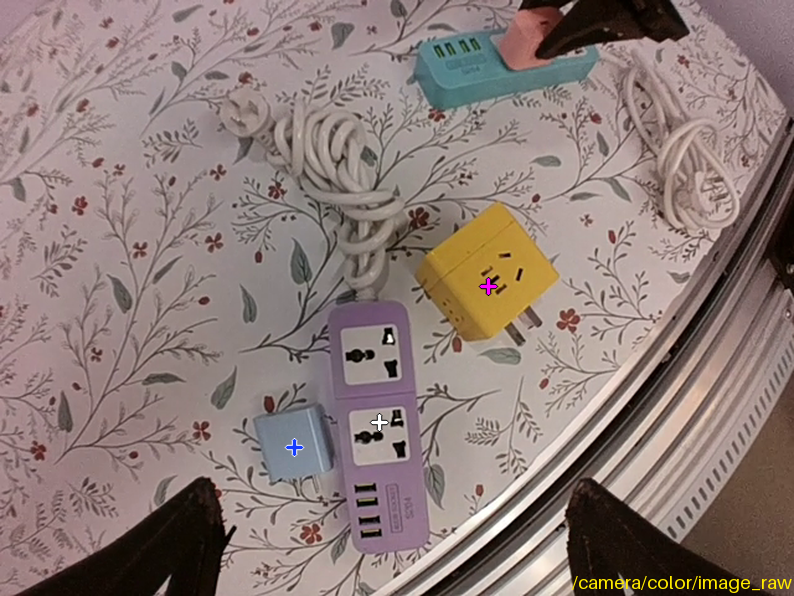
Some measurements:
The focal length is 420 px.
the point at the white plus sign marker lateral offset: Left by 1 cm
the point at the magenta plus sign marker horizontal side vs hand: Right
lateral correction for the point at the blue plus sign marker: Left
